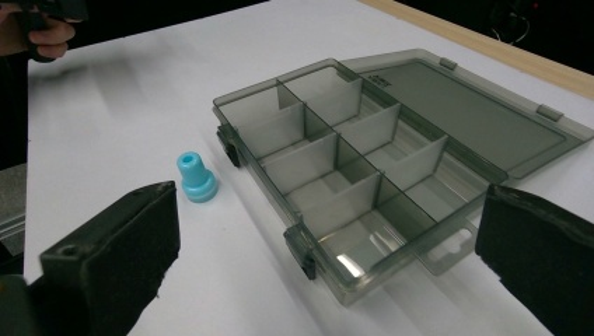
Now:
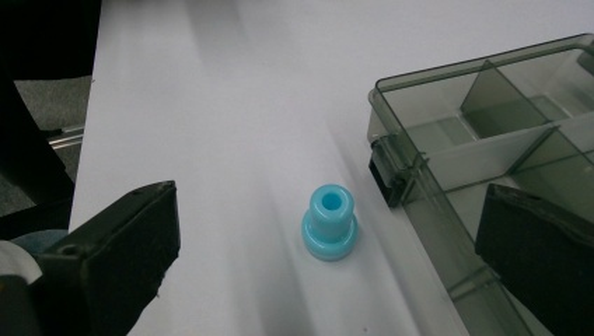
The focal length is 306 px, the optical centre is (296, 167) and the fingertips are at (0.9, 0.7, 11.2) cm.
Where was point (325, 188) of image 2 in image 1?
[185, 154]
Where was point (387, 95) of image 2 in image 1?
[222, 108]
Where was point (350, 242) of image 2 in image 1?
[212, 187]
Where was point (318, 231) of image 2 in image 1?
[186, 179]
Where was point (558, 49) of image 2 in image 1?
[318, 68]
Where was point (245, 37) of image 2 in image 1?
[141, 91]
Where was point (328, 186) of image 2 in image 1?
[187, 153]
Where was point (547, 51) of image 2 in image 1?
[311, 70]
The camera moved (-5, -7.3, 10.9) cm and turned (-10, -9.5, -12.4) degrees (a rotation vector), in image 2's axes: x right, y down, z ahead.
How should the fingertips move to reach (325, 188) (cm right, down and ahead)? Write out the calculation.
Match in image 1: (185, 154)
Lens distortion: small
Corrected for the turn = (185, 154) rotated by (10, 9.5, 12.4) degrees = (248, 84)
Disparity in y = 84 - 188 = -104 px
Pixels from centre = 84 - 167 = -83 px
Depth = (focal length * move down - pixels from centre * move ahead) / disparity = (306 * (-7.3) - (-83) * 10.9) / (-104) = (-2233.8 - (-904.7)) / (-104) = -1329.1 / (-104) = 12.8 cm
Right of the camera = (x - centre x) * depth / focal length = (325 - 296) * 12.8 / 306 = 1.2 cm
Down from the camera = (y - centre y) * depth / focal length = (188 - 167) * 12.8 / 306 = 0.9 cm
From the fingertips = (right, down, depth) - fingertips = (1.2, 0.9, 12.8) - (0.9, 0.7, 11.2) = (0.3, 0.2, 1.6) cm
Is that point where the fingertips would close? maybe
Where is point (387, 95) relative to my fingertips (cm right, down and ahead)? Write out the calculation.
Match in image 1: (222, 108)
Lens distortion: small
Corrected for the turn = (222, 108) rotated by (10, 9.5, 12.4) degrees = (292, 43)
Disparity in x = 292 - 387 = -95 px
Pixels from centre = 292 - 296 = -4 px
Depth = (focal length * move right - pixels from centre * move ahead) / disparity = (306 * (-5) - (-4) * 10.9) / (-95) = (-1530 - (-43.6)) / (-95) = -1486.4 / (-95) = 15.6 cm
Right of the camera = (x - centre x) * depth / focal length = (387 - 296) * 15.6 / 306 = 4.6 cm
Down from the camera = (y - centre y) * depth / focal length = (95 - 167) * 15.6 / 306 = -3.7 cm
From the fingertips = (right, down, depth) - fingertips = (4.6, -3.7, 15.6) - (0.9, 0.7, 11.2) = (3.7, -4.4, 4.4) cm
Is that point where the fingertips would close? no
